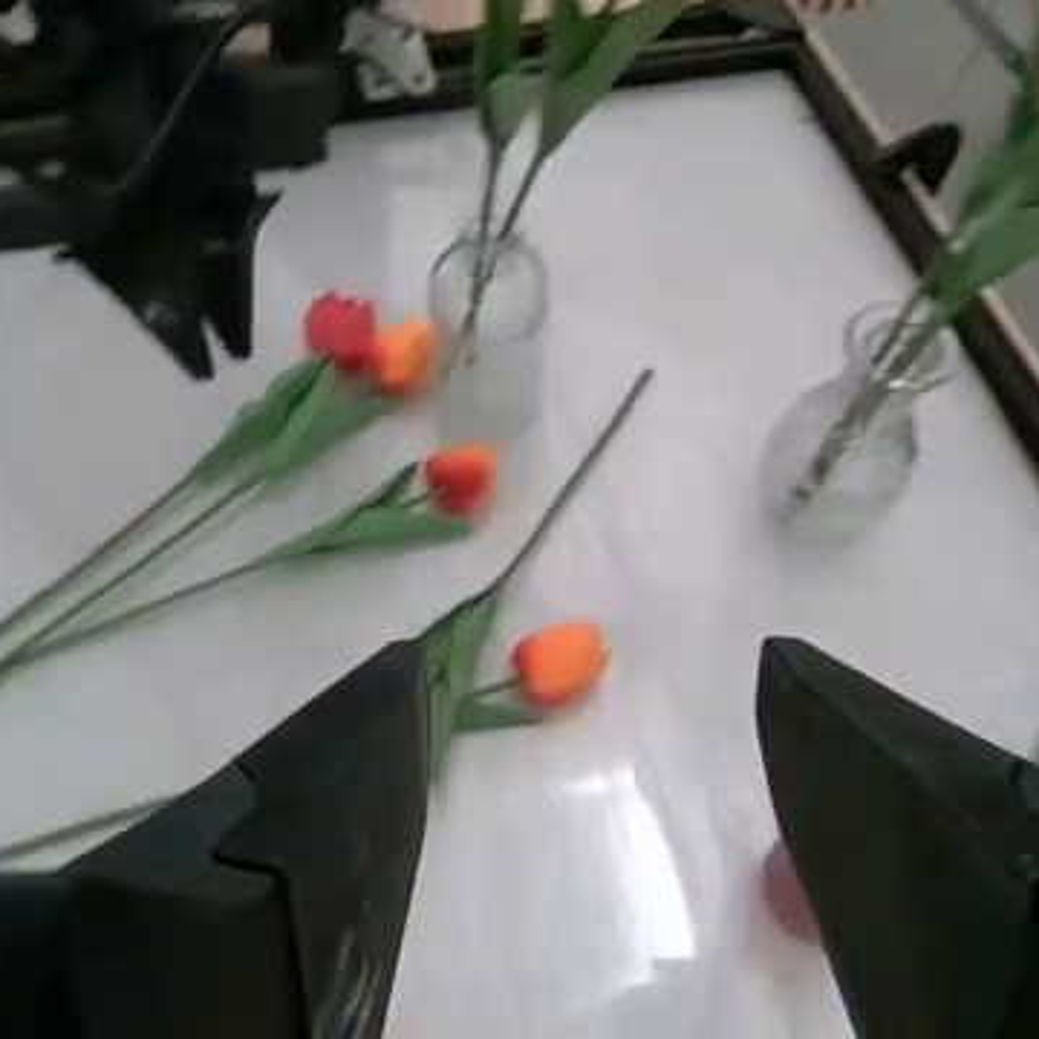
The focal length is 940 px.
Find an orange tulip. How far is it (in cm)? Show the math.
Position in the image: (564, 653)
Edges: (517, 681), (605, 646)
Size in the image = √((605 - 517)² + (681 - 646)²) = 95 px
Physical size ≈ 4.5 cm
Depth = focal length · physical size / size in the image = 940 · 4.5 / 95 = 44.5 cm
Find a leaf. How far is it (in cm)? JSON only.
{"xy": [590, 90], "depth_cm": 35.4}
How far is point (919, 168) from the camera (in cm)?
66.1
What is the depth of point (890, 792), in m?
0.075
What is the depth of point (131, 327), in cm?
58.1
